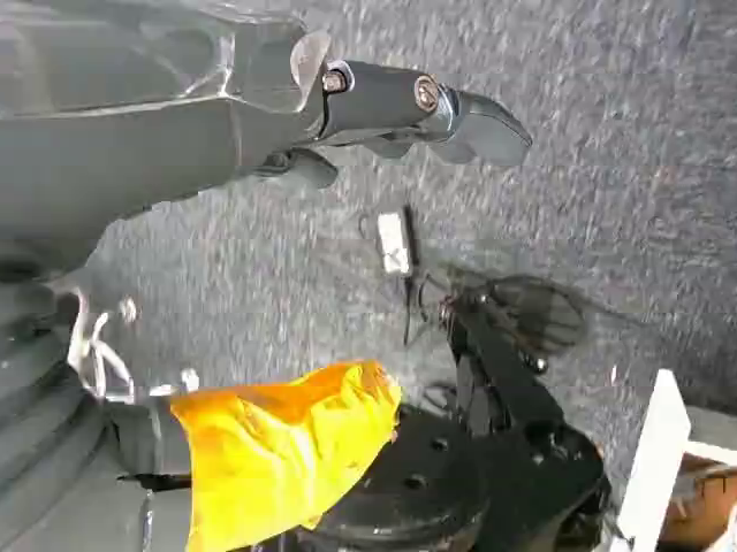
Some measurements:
the depth at point x=612, y=358? Reply in plain English.
The distance between the lens and point x=612, y=358 is 26.1 inches.
please estimate depth for point x=625, y=360
Reply in plain English.
Point x=625, y=360 lies at roughly 25.9 inches from the camera.
How far off is point x=274, y=334 from whoever took this picture? Reply in plain English.
Looking through the camera, point x=274, y=334 is about 36.1 inches away.
does point x=101, y=316 exceed 19 inches in distance from the camera
Yes.
Please tell me the depth of point x=706, y=142 as seen from the camera. Reply in plain English.
Point x=706, y=142 appears at a camera distance of 22.1 inches.
What distance separates point x=537, y=321 from the camera? Reply in plain English.
The distance from the camera to point x=537, y=321 is 27.2 inches.
What's the as-the-crow-flies distance from point x=101, y=316 to point x=567, y=324? Reply in plain English.
The estimated distance from point x=567, y=324 to point x=101, y=316 is 37.5 inches.
Camera-to-point x=567, y=324 range? Reply in plain English.
The depth of point x=567, y=324 is 26.6 inches.
